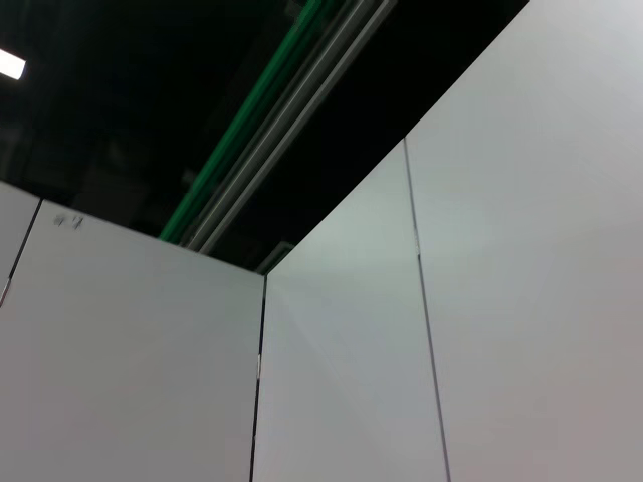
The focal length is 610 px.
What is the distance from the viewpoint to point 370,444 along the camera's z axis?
0.693 metres

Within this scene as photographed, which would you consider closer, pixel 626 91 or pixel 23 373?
pixel 626 91

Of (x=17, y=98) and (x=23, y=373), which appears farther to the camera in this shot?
(x=17, y=98)

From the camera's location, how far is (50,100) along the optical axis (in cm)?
278.5

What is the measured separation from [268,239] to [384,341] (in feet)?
7.470

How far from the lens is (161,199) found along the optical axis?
311.4 cm

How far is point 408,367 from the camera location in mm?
683

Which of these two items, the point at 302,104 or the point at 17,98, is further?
the point at 17,98

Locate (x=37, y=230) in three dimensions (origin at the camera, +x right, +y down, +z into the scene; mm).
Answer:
(-444, -19, 940)

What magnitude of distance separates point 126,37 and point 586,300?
261.1cm

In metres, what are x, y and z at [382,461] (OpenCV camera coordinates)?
(0.059, 0.238, 0.665)

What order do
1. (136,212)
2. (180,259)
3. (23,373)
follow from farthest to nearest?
(136,212), (180,259), (23,373)

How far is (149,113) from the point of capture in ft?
9.427

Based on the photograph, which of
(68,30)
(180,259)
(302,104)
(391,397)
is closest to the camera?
(391,397)

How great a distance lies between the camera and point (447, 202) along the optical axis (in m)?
0.732

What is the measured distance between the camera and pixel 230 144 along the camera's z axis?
7.793 ft

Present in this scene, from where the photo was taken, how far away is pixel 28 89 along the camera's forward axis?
2750mm

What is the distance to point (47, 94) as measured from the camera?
2.771 meters

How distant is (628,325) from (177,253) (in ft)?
2.554

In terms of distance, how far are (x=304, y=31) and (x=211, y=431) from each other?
1572 millimetres

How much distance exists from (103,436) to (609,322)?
644 millimetres

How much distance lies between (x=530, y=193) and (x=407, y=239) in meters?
0.203

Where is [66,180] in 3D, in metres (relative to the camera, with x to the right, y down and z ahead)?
(-1.276, -0.306, 3.000)
